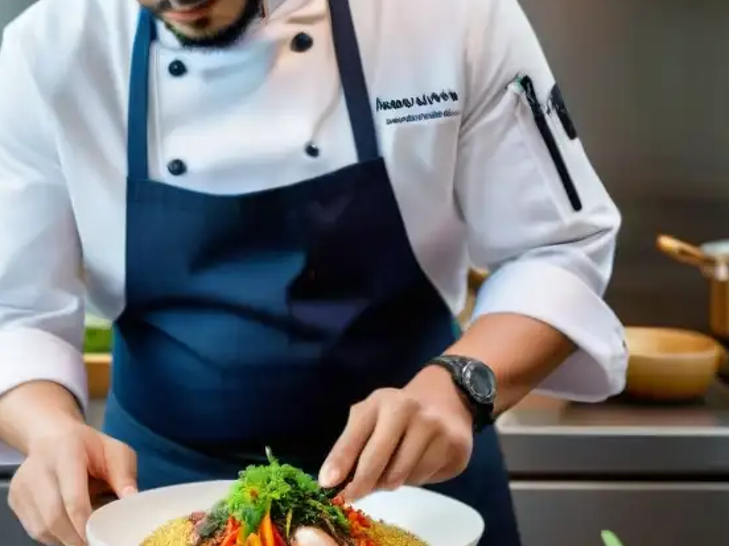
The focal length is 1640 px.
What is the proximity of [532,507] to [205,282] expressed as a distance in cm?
101

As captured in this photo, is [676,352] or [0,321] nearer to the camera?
[0,321]

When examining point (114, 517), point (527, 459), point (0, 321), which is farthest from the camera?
point (527, 459)

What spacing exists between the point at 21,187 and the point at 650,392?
4.65 feet

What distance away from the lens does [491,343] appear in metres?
1.89

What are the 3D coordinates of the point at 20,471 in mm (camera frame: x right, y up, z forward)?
(-344, -199, 1629)

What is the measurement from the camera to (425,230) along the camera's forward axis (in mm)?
2076

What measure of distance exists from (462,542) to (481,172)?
2.16 ft

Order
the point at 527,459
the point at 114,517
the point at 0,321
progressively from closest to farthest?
the point at 114,517 → the point at 0,321 → the point at 527,459

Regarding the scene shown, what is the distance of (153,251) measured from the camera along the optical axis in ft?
6.63

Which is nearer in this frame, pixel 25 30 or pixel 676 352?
pixel 25 30

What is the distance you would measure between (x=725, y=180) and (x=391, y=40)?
168cm

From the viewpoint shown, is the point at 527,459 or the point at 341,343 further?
the point at 527,459

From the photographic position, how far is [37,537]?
161 cm

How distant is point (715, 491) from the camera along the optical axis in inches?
112

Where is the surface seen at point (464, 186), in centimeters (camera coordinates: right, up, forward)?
(13, 11, 209)

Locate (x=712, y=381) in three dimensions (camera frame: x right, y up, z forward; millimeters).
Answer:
(674, -211, 3222)

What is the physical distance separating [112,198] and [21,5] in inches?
60.9

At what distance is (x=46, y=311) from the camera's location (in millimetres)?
1990

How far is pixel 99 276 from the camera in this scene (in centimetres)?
208

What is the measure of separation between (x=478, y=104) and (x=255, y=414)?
1.57 ft

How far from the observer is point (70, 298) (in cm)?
202

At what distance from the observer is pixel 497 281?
201cm
